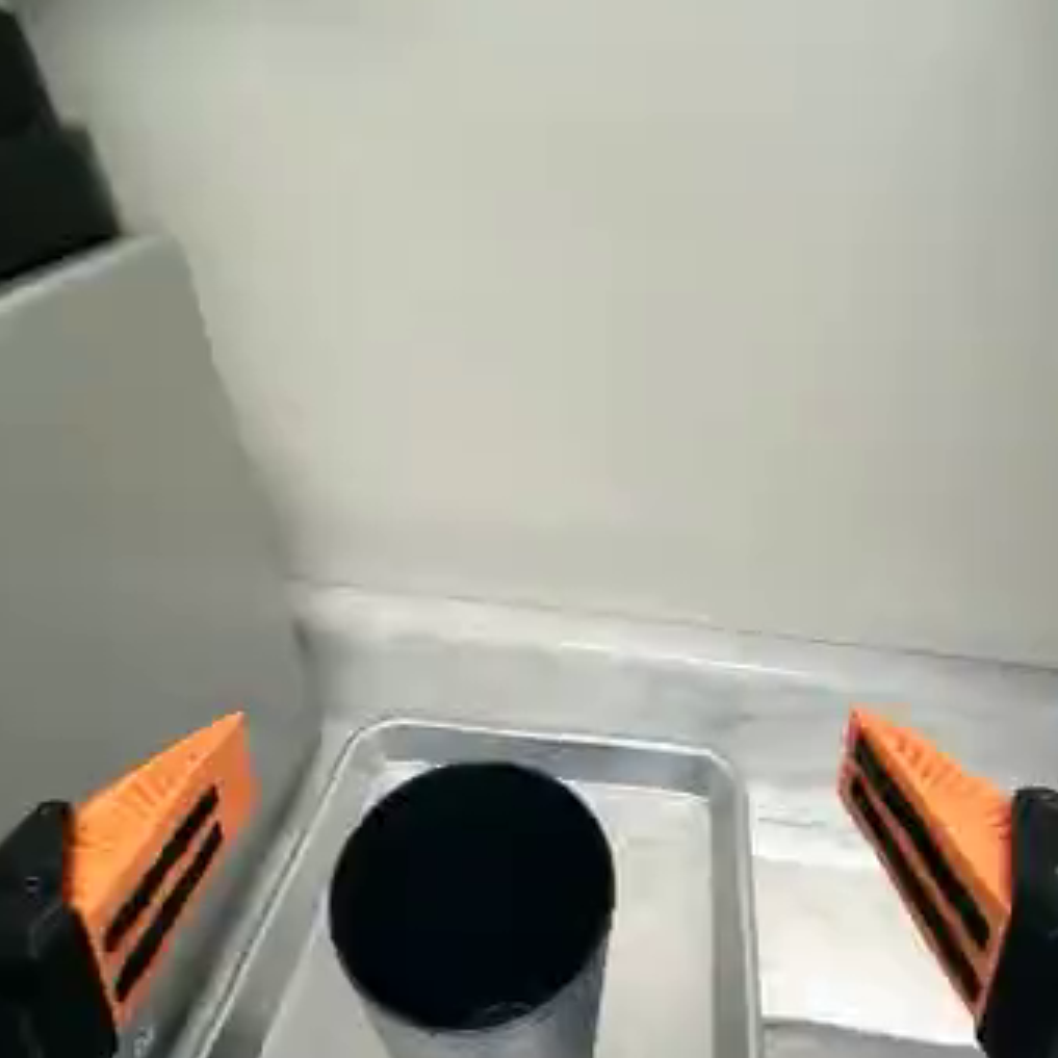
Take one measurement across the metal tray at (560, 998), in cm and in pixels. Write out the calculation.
Actual span ≈ 24.1 cm
Endpoints: (229, 998), (753, 998)
Span in the image = 753 − 229 = 524 px
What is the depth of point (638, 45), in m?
0.276
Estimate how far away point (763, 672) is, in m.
0.413
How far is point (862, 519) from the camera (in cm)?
37.1
